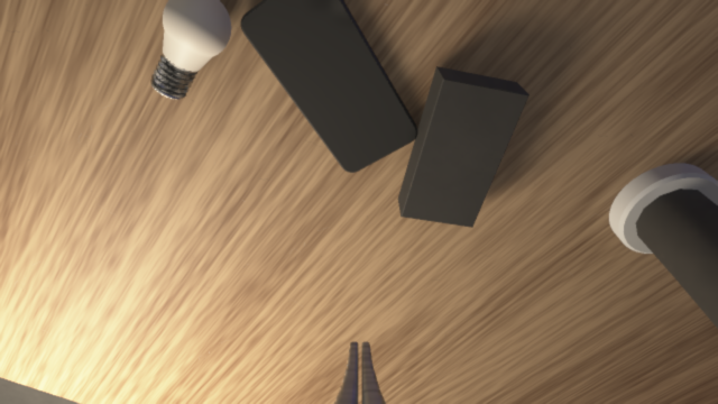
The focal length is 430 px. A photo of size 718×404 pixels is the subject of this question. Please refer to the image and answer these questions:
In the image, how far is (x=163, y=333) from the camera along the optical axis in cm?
49.1

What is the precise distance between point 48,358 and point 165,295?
0.639 feet

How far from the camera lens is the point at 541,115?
0.349 meters

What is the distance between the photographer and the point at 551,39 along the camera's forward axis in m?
0.316

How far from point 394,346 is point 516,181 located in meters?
0.249

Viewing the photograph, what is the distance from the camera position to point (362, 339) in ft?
1.646

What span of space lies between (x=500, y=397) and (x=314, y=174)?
417 mm

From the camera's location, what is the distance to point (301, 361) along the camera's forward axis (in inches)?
20.60

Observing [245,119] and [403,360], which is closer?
[245,119]

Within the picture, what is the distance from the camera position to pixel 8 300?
0.457 meters

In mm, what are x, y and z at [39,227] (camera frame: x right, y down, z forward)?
(-302, 24, 404)

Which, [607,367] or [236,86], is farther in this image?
[607,367]

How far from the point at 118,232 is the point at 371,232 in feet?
0.798

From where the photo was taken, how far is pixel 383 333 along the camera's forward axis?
49.7cm

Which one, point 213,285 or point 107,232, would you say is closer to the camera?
point 107,232

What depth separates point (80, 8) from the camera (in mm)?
299

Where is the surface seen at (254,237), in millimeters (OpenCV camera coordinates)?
(-102, 34, 414)
